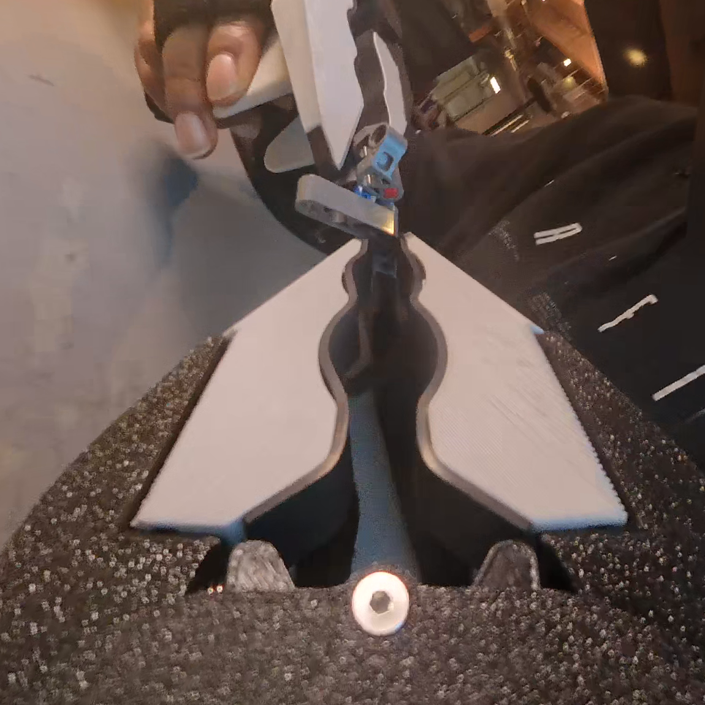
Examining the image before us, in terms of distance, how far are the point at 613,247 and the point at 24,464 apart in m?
0.304

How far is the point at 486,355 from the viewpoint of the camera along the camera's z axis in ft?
0.297

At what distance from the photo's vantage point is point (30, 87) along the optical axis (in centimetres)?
20.4

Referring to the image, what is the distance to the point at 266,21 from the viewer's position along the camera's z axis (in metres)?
0.162

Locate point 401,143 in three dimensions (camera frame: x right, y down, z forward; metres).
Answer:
(0.015, -0.061, 0.134)

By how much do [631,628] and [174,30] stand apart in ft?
0.662

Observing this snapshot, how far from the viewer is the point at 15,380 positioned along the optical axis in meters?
0.146

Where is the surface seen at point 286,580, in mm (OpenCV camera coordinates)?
(-7, 26, 62)

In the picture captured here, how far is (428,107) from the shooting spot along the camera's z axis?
3.938 metres

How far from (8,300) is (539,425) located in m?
0.154

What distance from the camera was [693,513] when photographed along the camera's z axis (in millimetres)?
65

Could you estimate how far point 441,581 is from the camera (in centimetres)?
27.4

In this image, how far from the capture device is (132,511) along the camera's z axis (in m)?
0.071

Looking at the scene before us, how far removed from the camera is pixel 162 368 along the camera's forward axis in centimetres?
19.3

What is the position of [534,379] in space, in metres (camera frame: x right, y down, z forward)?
(0.032, 0.004, 0.085)
